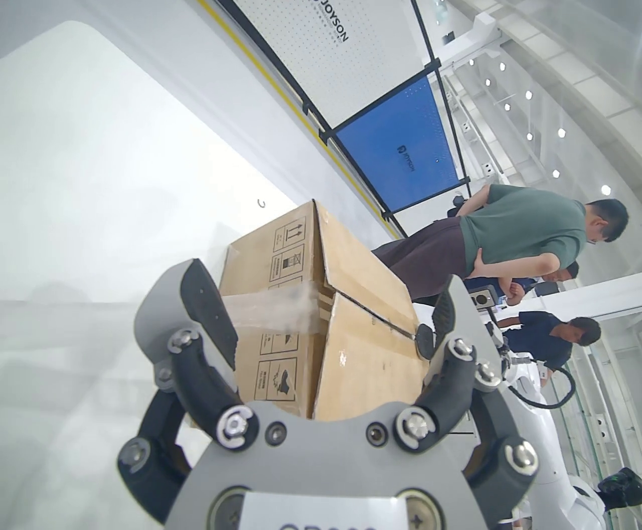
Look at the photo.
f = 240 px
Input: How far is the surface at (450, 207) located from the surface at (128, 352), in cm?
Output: About 369.6 cm.
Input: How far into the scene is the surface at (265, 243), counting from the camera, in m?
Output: About 0.298 m.
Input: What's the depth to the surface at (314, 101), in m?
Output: About 2.084 m.
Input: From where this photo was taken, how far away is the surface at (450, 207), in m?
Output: About 3.269 m.
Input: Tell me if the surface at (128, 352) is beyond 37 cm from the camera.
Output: No.
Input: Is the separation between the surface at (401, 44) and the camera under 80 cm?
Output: No.
